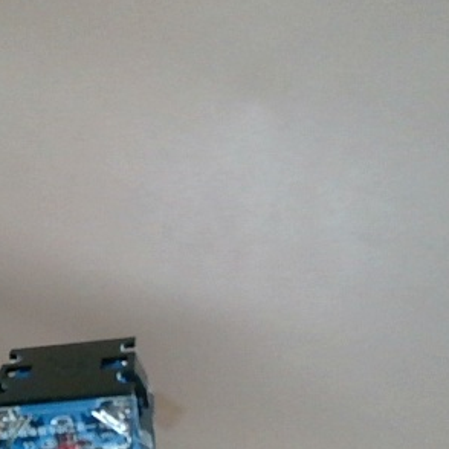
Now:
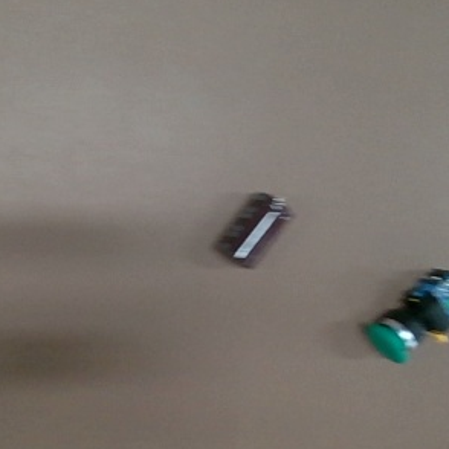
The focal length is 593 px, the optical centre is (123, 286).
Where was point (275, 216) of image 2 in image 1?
out of view
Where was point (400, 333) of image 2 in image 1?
out of view
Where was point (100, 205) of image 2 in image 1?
[432, 254]
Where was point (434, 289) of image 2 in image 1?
out of view
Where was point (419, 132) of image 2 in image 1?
out of view
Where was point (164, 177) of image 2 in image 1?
out of view
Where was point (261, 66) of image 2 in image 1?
out of view
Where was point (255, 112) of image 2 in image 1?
out of view
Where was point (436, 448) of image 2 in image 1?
out of view
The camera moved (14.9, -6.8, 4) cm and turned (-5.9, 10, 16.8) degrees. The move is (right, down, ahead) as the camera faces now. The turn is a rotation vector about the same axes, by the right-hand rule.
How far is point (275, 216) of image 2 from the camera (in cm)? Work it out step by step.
Same point in image 1: out of view, so can't triangulate
Depth ≈ 42.5 cm
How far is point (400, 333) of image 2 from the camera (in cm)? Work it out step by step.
Same point in image 1: out of view, so can't triangulate
Depth ≈ 45.2 cm
